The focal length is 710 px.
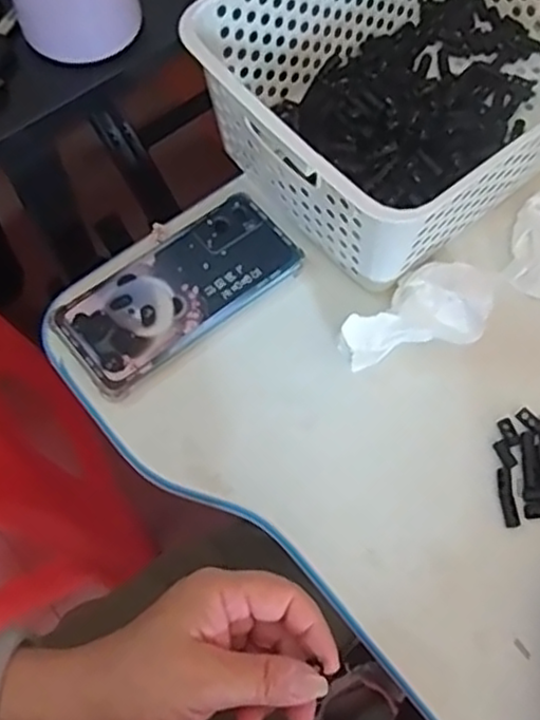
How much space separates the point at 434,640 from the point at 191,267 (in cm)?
28.7

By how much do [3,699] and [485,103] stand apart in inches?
20.59

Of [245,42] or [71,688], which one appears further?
[245,42]

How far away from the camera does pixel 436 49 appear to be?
0.59m

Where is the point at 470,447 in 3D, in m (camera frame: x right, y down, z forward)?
(0.128, 0.056, 0.446)

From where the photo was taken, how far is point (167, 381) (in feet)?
1.54

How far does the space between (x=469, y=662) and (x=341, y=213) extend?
0.28 metres

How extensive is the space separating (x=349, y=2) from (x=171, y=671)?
48.6 centimetres

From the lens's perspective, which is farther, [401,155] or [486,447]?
[401,155]

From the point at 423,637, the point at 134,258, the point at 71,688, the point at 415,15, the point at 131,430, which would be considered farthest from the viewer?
the point at 415,15

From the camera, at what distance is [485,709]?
1.277ft

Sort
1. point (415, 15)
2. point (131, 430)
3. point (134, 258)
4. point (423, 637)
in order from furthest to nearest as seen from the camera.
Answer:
point (415, 15) > point (134, 258) > point (131, 430) > point (423, 637)

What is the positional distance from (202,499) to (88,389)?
0.339 feet

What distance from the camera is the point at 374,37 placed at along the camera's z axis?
58.9 cm

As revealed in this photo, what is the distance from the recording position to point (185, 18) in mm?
451

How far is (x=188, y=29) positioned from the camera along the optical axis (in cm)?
45.2

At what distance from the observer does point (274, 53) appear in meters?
0.53

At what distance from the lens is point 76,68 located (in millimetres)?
452

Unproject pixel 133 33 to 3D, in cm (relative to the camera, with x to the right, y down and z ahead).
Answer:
(-8.5, -20.5, 45.5)

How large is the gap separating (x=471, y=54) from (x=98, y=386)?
0.41 m

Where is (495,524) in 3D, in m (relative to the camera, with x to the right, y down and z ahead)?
(0.139, 0.101, 0.430)

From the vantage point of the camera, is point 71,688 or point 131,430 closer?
point 71,688

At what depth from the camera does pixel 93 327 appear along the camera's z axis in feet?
1.57
